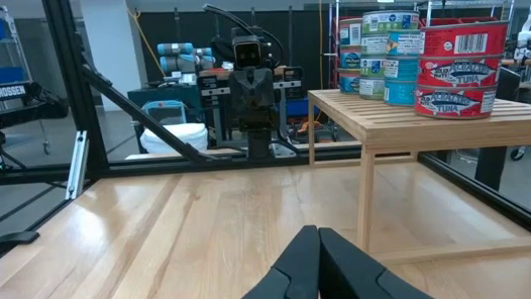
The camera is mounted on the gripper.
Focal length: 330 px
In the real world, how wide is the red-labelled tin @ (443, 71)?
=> about 2.8 cm
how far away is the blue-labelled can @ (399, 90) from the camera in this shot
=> about 44.2 cm
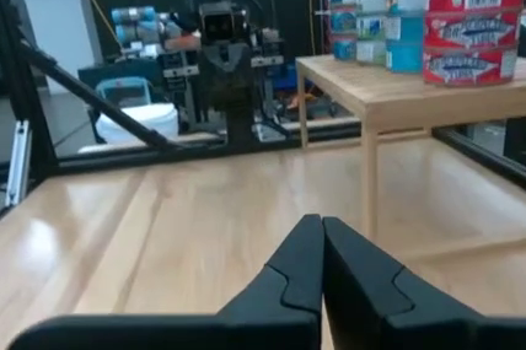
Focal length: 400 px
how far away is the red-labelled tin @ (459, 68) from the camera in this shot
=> about 35.6 cm
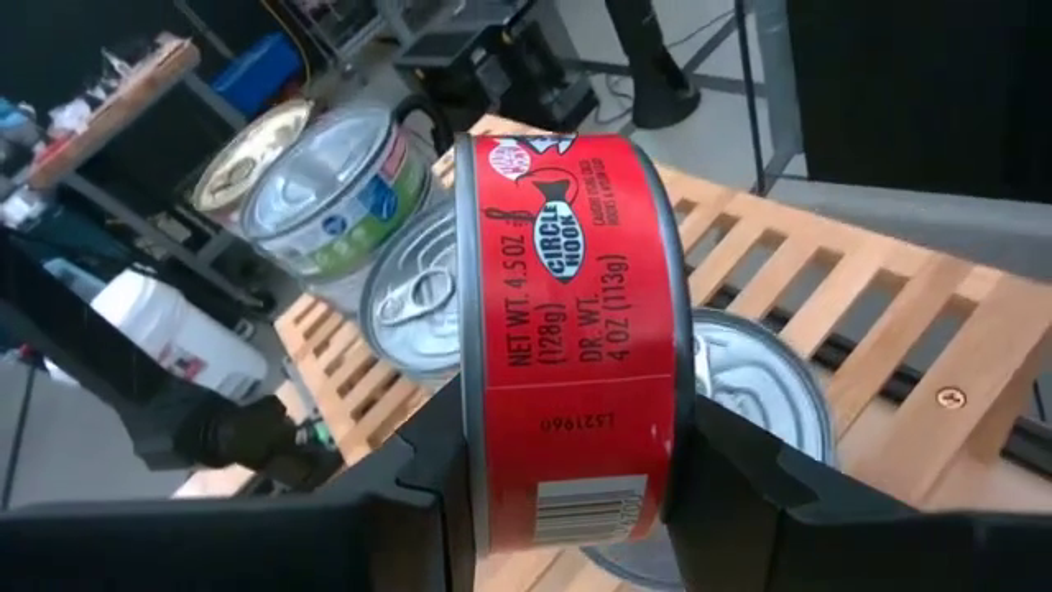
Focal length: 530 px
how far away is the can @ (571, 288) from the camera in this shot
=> about 7.8 cm
